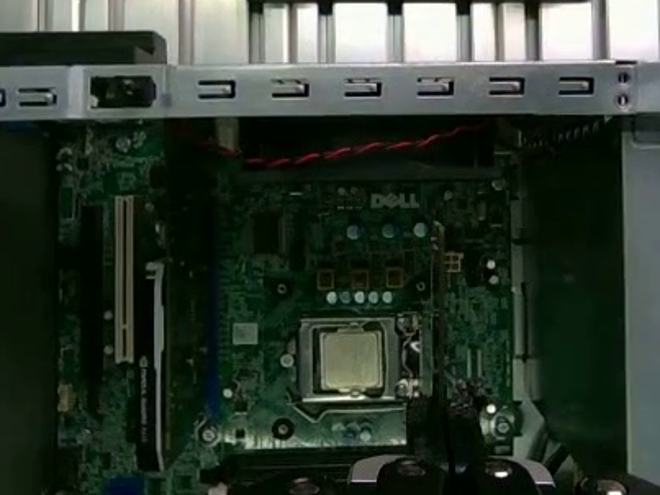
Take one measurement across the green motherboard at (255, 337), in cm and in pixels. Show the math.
True span ≈ 24.1 cm
Endpoints: (61, 337), (511, 337)
Span in the image = 511 - 61 = 450 px
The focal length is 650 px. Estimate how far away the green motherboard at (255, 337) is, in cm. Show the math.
Depth = focal length · true span / span in the image = 650 · 24.1 / 450 = 34.8 cm
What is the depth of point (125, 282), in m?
0.335
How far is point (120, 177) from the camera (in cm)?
34.6
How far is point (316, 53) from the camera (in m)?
0.367
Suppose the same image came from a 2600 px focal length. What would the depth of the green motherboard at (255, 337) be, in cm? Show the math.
Depth = focal length · true span / span in the image = 2600 · 24.1 / 450 = 139.2 cm
